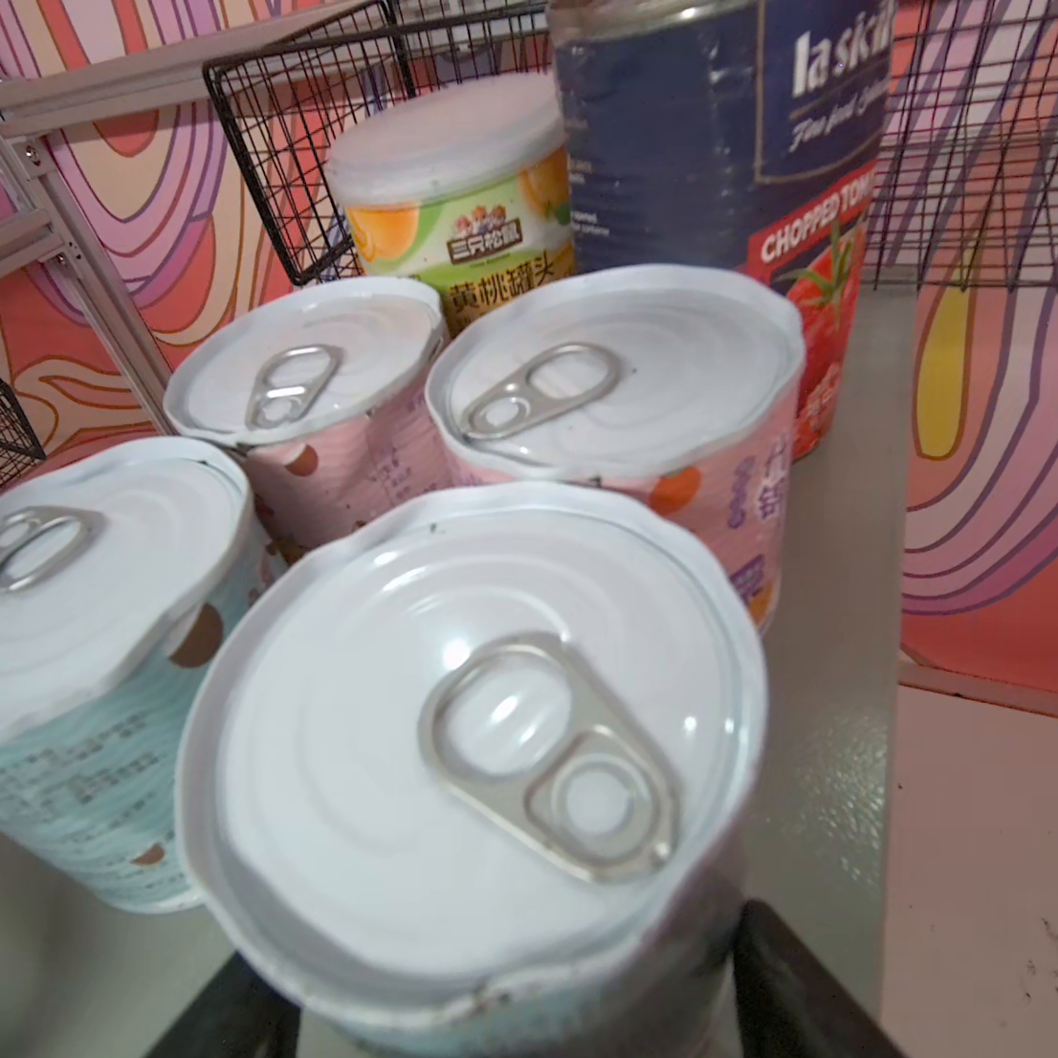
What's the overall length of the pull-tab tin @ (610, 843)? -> 3.3 cm
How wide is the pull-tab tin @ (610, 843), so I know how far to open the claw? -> 1.9 cm
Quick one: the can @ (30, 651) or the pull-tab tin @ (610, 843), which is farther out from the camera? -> the can
